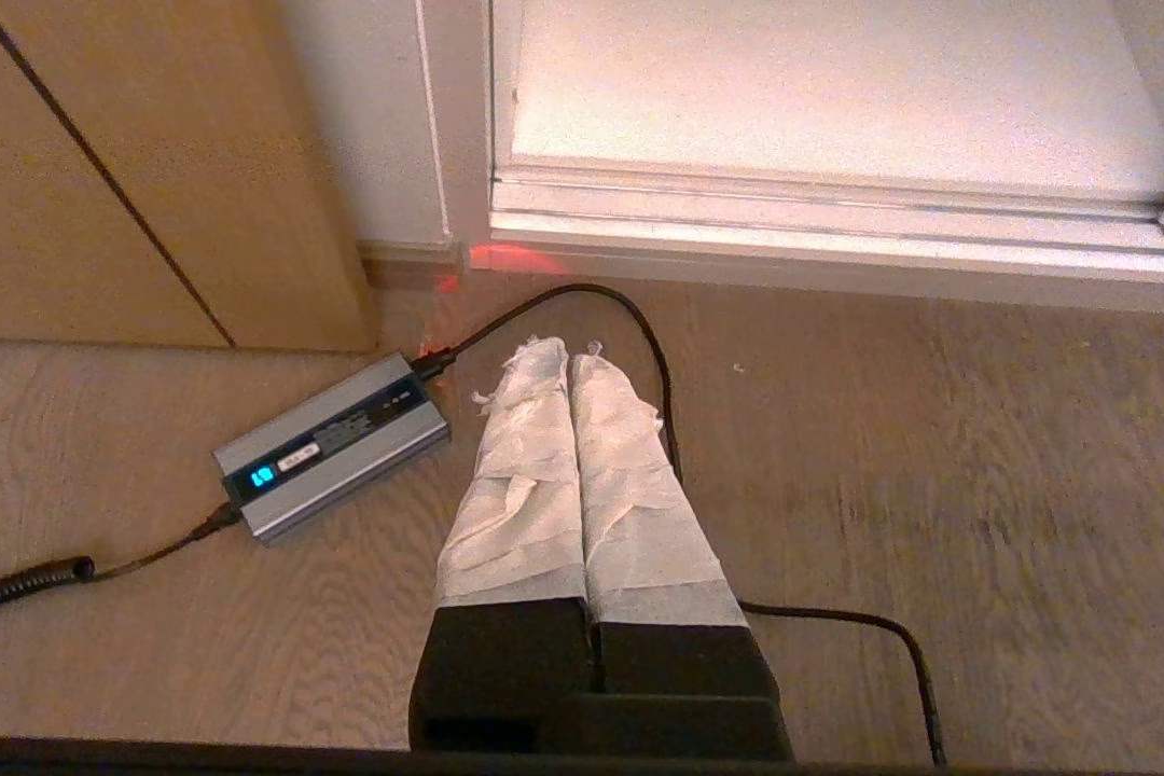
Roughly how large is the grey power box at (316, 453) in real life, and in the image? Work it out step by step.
Real size ≈ 21.6 cm
Endpoints: (232, 502), (424, 391)
Size in the image = √((424 − 232)² + (502 − 391)²) = 222 px
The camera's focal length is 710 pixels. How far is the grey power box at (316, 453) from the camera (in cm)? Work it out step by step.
Distance from the camera = focal length × real size / size in the image = 710 × 21.6 / 222 = 69.1 cm
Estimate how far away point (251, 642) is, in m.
0.68
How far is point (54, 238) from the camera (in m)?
0.60
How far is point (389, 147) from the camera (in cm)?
64.7
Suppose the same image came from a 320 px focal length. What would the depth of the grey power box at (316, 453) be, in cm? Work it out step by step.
Distance from the camera = focal length × real size / size in the image = 320 × 21.6 / 222 = 31.1 cm
